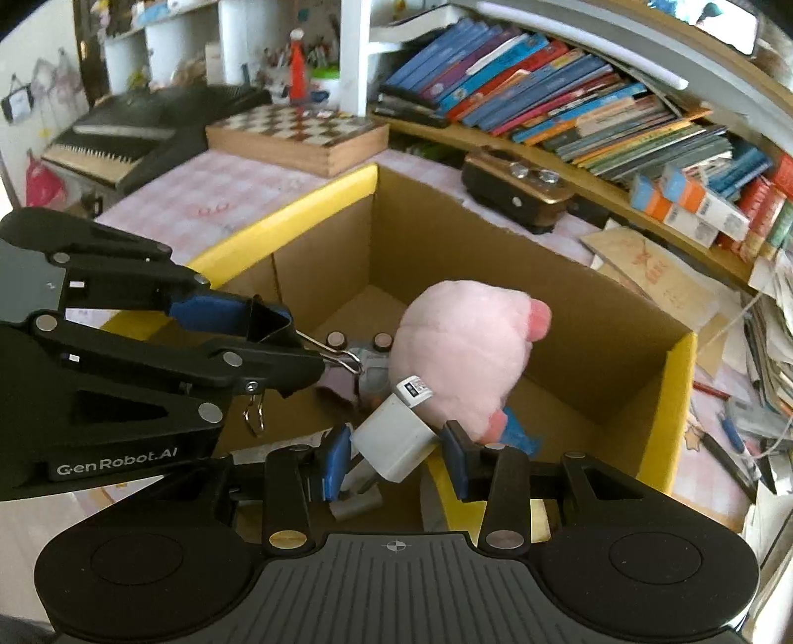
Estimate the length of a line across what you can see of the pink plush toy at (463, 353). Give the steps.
Physical span ~ 6.7 cm
Endpoints: (399, 324), (519, 378)
Span in pixels = sqrt((519 - 399)**2 + (378 - 324)**2) = 132 px
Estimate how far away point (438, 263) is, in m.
0.258
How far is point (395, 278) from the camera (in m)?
0.300
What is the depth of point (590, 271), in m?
0.188
